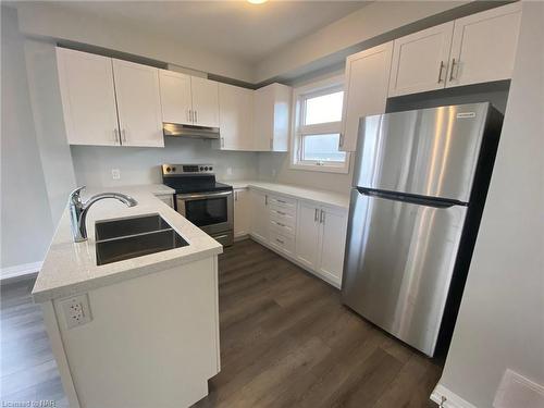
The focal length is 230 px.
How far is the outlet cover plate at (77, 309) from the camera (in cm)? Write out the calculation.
Edge pixels: (58, 305), (88, 295)
Physical span ≈ 11.5 cm
Span in the image = √((88 − 58)² + (305 − 295)²) = 32 px
Distance = focal length × physical span ÷ span in the image = 230 × 11.5 ÷ 32 = 82.7 cm
